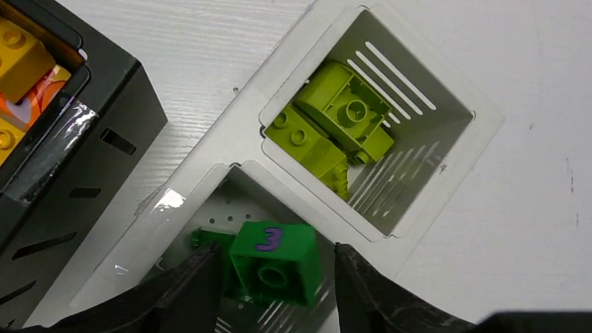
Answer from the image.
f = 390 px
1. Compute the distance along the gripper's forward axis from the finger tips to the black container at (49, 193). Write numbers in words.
Two centimetres
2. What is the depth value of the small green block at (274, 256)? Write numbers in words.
Fifteen centimetres
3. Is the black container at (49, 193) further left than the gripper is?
Yes
